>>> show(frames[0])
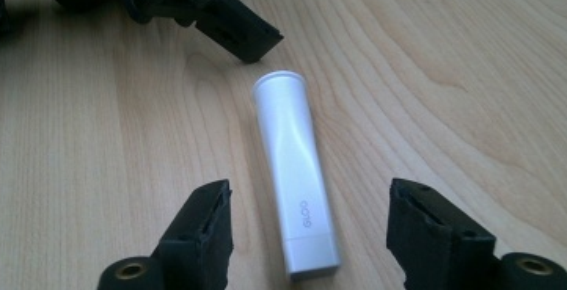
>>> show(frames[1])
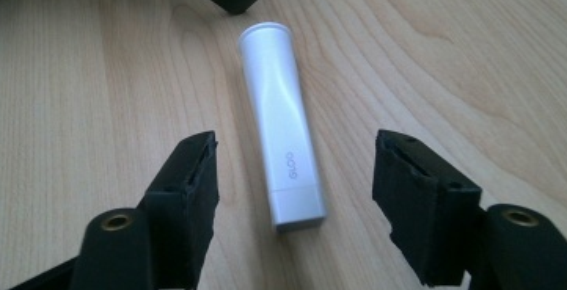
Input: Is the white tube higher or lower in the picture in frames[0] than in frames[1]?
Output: lower
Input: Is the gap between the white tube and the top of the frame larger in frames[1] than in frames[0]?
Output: no
